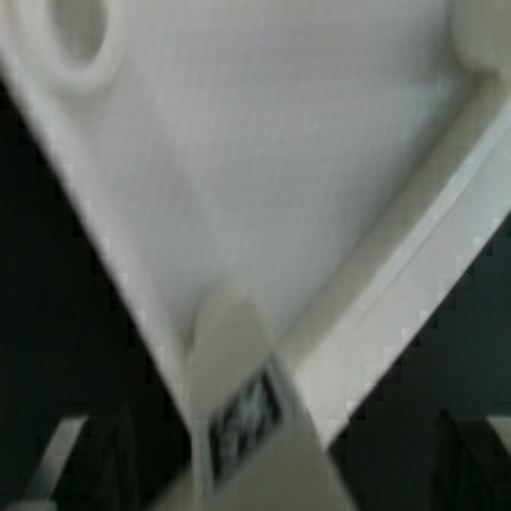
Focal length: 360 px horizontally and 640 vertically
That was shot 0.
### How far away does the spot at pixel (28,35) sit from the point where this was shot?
13.4 centimetres

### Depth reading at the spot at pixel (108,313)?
16.7 centimetres

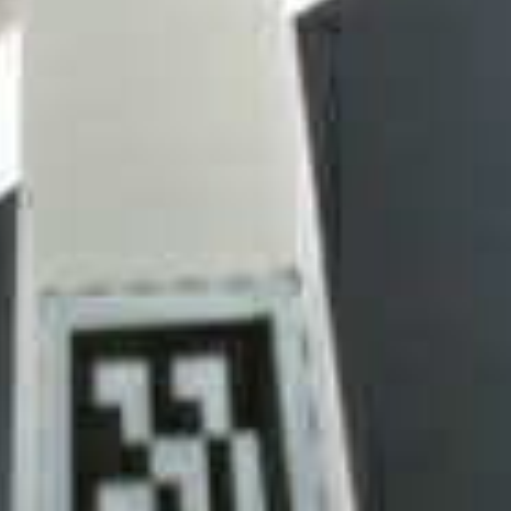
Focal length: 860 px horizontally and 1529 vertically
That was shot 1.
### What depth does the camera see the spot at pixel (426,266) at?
25.3 centimetres

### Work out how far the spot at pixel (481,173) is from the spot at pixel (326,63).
5.0 centimetres

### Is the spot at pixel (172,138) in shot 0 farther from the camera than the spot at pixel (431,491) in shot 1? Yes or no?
No

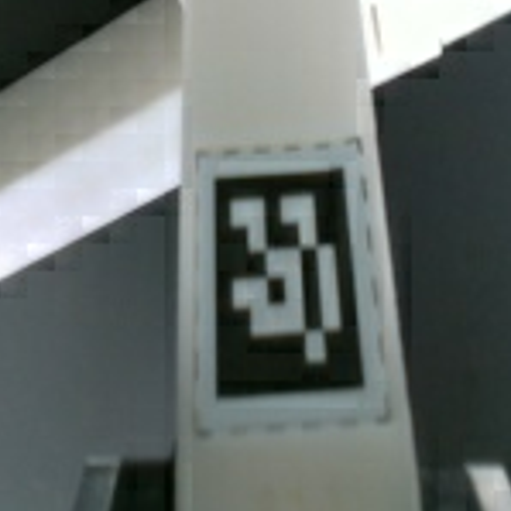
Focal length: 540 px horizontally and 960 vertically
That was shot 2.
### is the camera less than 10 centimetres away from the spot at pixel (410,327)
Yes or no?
No

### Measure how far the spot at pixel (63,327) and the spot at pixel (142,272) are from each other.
4.5 centimetres

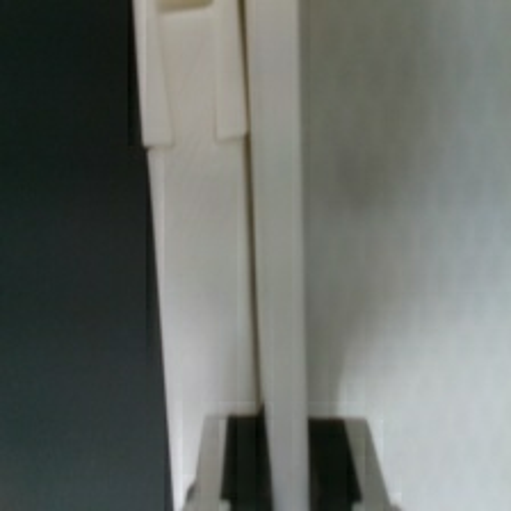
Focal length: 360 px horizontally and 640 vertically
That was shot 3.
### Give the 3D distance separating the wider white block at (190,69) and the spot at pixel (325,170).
3.1 centimetres

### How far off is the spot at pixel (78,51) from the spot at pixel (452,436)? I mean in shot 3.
11.2 centimetres

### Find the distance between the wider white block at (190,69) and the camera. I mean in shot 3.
7.4 centimetres

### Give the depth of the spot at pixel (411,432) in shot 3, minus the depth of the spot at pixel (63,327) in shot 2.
-16.5 centimetres

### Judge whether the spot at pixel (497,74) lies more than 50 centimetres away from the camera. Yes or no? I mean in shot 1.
No

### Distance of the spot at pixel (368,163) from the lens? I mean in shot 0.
18.4 centimetres

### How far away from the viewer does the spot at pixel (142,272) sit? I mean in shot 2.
23.5 centimetres

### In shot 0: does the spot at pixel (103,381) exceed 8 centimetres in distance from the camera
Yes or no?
Yes

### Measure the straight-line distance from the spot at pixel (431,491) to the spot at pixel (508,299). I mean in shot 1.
5.1 centimetres

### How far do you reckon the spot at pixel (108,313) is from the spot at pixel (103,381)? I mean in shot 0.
1.9 centimetres

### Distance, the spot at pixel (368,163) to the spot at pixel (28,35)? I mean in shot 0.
15.2 centimetres

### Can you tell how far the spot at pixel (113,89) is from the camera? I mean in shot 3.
10.1 centimetres

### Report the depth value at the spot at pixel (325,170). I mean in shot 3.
8.0 centimetres

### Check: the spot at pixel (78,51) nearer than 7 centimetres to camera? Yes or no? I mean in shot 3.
No

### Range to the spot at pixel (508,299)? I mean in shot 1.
26.4 centimetres

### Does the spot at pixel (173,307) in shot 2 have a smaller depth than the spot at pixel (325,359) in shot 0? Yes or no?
No

